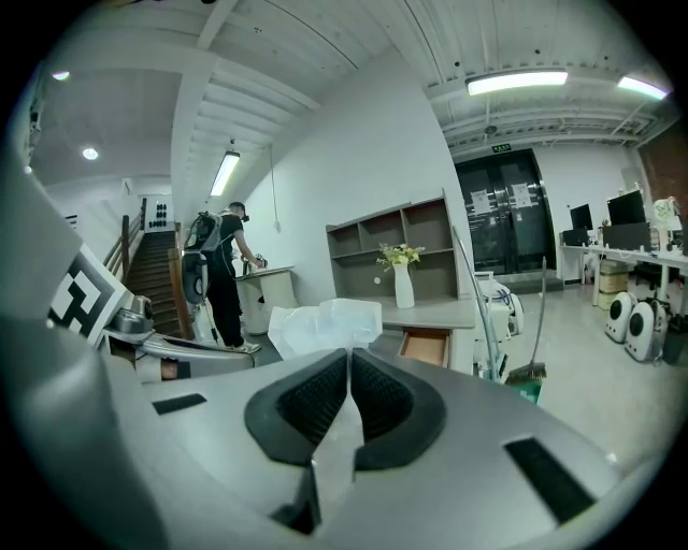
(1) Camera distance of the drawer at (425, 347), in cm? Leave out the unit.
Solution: 63.9
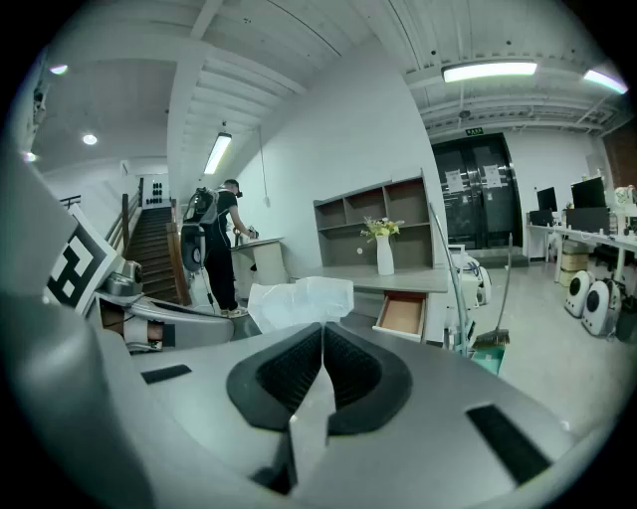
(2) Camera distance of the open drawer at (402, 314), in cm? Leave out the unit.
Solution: 64.9
